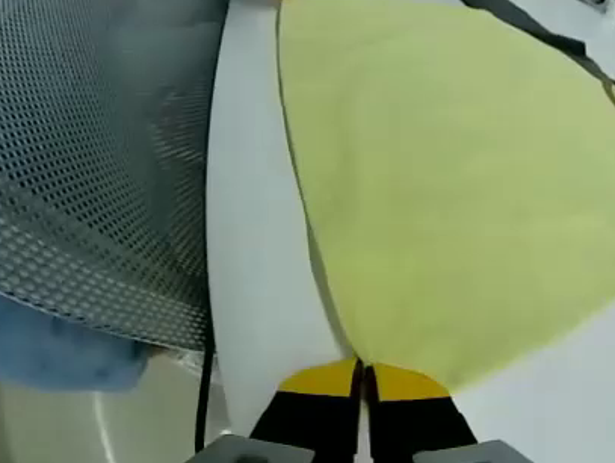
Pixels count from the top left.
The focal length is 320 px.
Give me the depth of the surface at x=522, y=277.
13.8 cm
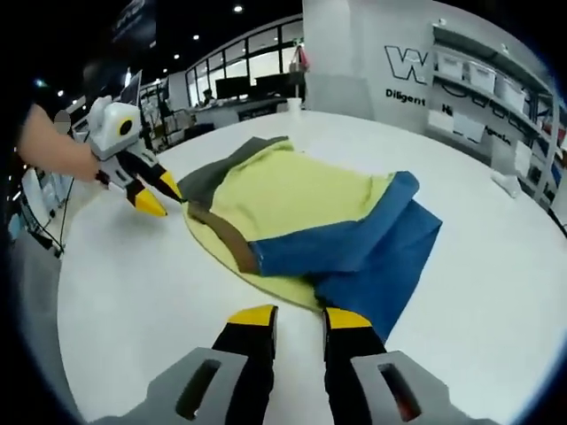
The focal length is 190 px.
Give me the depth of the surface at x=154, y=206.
19.2 cm
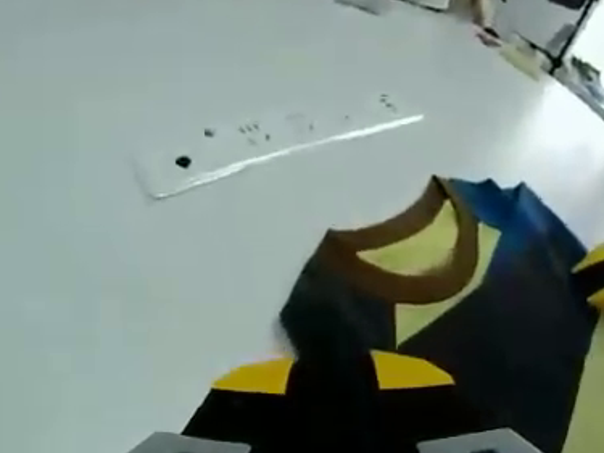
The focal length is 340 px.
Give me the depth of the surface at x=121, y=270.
14.5 cm
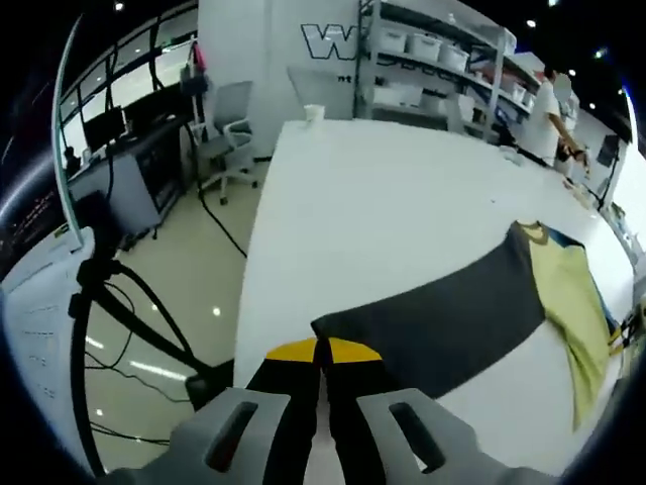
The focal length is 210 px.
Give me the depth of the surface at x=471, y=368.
14.3 cm
